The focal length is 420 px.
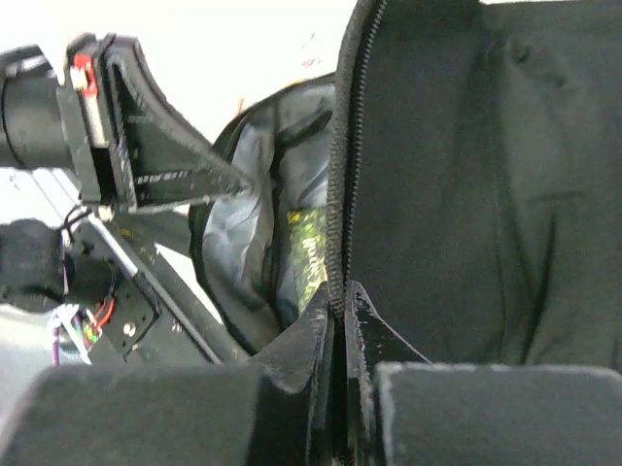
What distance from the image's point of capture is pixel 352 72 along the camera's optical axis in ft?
0.45

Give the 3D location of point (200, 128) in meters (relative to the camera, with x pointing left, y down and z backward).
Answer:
(0.142, -0.136, -0.561)

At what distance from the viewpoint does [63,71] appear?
0.23 m

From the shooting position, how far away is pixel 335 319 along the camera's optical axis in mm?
108

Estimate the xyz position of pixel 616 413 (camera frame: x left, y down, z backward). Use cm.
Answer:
(-2.3, 1.3, -2.9)

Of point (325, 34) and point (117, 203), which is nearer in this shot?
point (117, 203)

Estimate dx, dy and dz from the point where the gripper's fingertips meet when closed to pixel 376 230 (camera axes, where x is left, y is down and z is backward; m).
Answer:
(-0.040, -0.022, -0.171)

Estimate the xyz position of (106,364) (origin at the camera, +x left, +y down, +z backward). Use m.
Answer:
(0.249, 0.161, -0.529)

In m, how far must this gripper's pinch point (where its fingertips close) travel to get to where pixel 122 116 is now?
0.18

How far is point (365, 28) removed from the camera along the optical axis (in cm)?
13.4

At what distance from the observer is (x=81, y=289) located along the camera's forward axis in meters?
0.51

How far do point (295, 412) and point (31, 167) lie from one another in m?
0.28

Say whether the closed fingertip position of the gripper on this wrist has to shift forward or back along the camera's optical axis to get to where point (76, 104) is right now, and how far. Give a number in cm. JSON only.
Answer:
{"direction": "forward", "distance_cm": 8.5}

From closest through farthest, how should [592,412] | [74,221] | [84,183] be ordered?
1. [592,412]
2. [84,183]
3. [74,221]

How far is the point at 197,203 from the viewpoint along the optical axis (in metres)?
0.30

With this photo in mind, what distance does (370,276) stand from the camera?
31.7 centimetres

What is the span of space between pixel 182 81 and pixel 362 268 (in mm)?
428

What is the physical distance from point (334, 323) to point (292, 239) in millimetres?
269

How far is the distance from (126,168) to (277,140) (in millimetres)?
125

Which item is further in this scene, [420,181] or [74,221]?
[74,221]

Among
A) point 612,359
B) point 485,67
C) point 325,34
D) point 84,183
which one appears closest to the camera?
point 84,183

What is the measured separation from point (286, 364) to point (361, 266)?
0.24 metres

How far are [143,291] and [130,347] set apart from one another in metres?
0.07

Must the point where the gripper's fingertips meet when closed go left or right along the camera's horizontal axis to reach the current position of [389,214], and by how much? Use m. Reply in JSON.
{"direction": "right", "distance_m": 0.050}

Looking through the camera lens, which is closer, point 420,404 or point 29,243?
point 420,404

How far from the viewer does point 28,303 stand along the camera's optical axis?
1.494 ft

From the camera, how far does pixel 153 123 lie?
0.861 feet
